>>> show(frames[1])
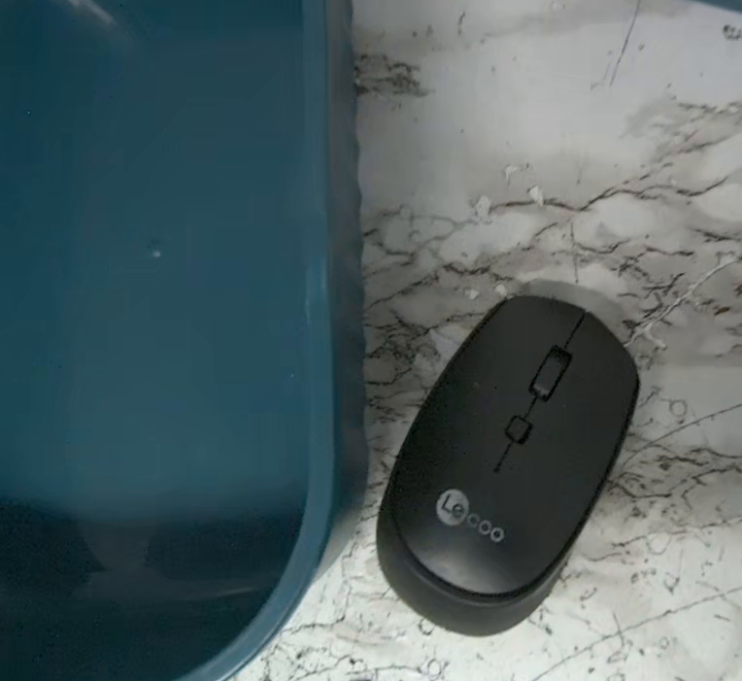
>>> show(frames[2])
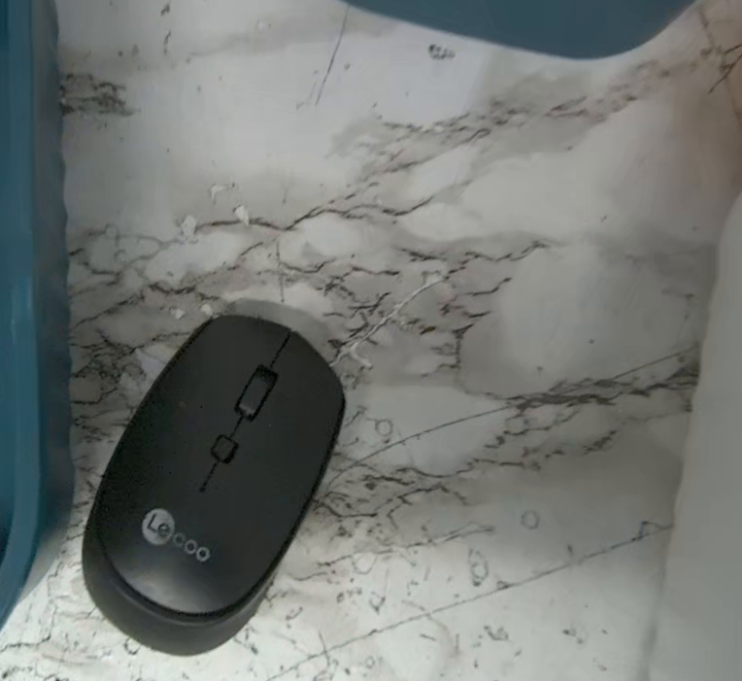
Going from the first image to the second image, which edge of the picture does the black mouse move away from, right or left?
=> right
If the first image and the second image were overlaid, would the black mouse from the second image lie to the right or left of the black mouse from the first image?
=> left
